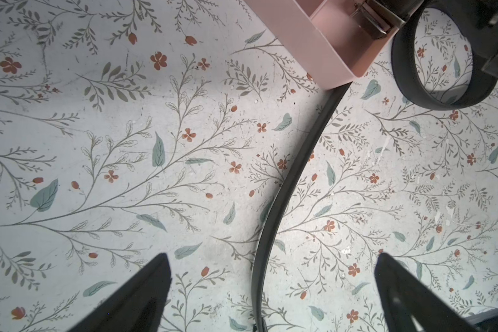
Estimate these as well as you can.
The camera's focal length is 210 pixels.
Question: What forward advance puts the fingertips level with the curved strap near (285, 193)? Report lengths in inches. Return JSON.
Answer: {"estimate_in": 5.3}

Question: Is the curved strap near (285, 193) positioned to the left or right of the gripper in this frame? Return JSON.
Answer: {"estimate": "right"}

